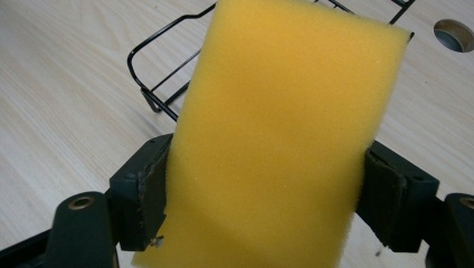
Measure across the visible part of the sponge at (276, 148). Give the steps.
Physical size ≈ 6.6 cm
Edges: (179, 118), (362, 175)
Apparent size = sqrt((362 - 179)^2 + (175 - 118)^2) = 192 px
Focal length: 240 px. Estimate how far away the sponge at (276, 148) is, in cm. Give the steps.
Distance = focal length * physical size / apparent size = 240 * 6.6 / 192 = 8.2 cm
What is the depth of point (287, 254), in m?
0.082
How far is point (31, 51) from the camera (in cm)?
23.6
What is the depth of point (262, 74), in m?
0.079
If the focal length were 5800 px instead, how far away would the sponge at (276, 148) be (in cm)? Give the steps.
Distance = focal length * physical size / apparent size = 5800 * 6.6 / 192 = 199.4 cm
